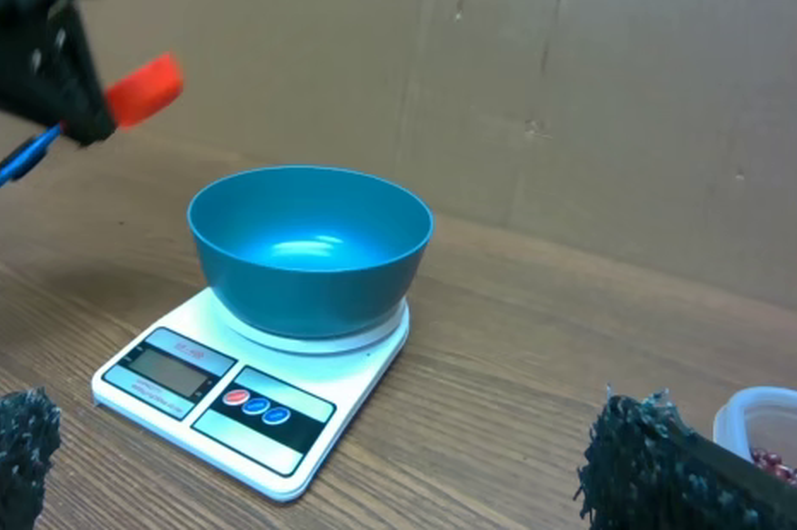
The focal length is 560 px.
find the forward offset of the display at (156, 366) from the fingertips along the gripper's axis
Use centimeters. approx. 20.8 centimeters
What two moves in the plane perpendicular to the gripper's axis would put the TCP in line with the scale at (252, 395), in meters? left: 0.047 meters / down: 0.163 meters
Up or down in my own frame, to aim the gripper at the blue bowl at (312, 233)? down
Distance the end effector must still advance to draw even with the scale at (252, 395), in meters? approx. 0.187 meters
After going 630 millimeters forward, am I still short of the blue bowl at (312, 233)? no
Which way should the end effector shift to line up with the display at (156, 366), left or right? left
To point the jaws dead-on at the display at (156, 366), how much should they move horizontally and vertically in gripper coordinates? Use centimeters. left: 11.1 centimeters / down: 15.9 centimeters
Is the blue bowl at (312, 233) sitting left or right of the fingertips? left
